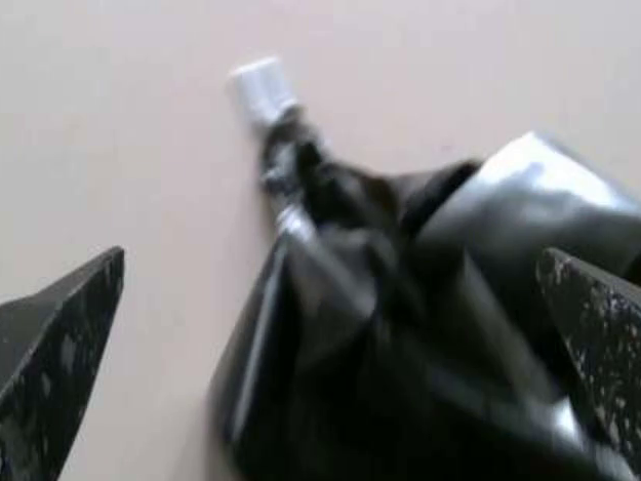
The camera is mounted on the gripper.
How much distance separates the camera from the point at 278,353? 12.1 in
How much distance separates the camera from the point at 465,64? 20.2 in
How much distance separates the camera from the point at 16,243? 12.7 in
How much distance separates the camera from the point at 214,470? 13.5 in
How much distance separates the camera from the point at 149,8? 15.5 in
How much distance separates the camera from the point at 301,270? 12.5 in
